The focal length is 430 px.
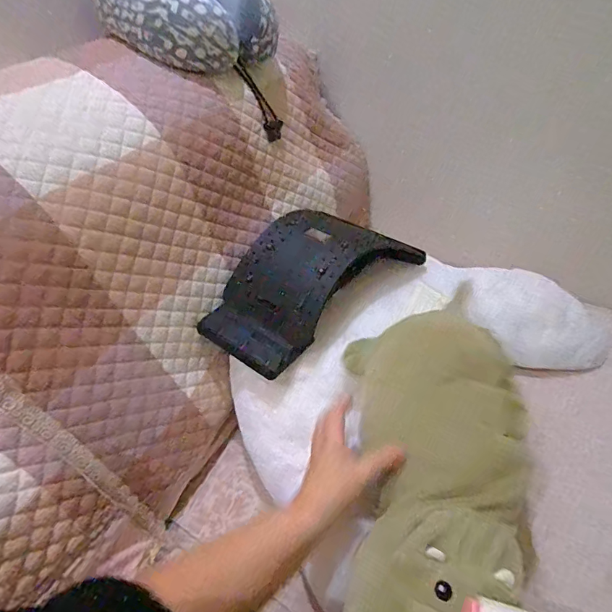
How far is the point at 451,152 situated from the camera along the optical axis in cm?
125.5

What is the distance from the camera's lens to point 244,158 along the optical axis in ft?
2.453

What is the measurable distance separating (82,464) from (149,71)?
0.574 metres

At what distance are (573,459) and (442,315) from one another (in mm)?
349

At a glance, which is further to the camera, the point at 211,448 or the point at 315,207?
the point at 315,207

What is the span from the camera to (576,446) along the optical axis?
71.9 centimetres

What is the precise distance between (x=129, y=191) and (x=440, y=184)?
3.158ft

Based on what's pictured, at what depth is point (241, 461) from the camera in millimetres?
748

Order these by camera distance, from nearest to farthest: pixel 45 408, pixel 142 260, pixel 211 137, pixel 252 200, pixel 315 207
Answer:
1. pixel 45 408
2. pixel 142 260
3. pixel 211 137
4. pixel 252 200
5. pixel 315 207

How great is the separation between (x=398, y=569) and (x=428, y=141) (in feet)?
3.773

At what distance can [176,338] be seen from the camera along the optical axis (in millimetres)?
658

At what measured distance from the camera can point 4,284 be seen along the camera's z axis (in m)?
0.473

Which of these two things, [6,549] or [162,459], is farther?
[162,459]

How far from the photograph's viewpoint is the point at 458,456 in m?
0.518

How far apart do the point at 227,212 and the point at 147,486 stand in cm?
43.8

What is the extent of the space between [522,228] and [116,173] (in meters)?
1.039

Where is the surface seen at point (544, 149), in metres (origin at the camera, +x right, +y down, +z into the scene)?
(0.604, -0.397, 1.101)

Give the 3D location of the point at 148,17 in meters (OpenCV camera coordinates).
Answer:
(-0.233, -0.427, 0.644)

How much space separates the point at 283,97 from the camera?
827 mm

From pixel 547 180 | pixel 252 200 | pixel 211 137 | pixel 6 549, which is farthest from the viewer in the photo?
pixel 547 180

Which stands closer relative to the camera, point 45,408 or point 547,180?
point 45,408

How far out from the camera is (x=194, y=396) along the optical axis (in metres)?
0.683

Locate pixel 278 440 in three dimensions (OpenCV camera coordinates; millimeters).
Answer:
(-41, 196, 636)
